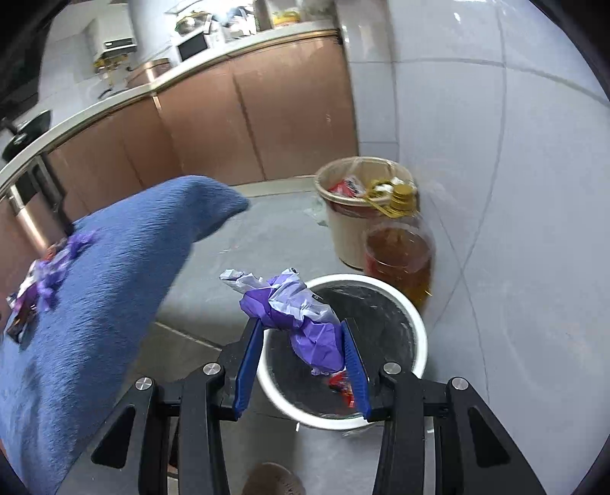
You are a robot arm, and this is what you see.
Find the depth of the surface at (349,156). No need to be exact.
around 945 millimeters
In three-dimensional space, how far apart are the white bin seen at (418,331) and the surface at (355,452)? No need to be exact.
around 325 millimeters
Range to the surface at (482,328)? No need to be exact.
around 225 millimeters
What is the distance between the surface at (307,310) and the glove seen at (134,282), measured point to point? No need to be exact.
No glove in view, so I can't say.
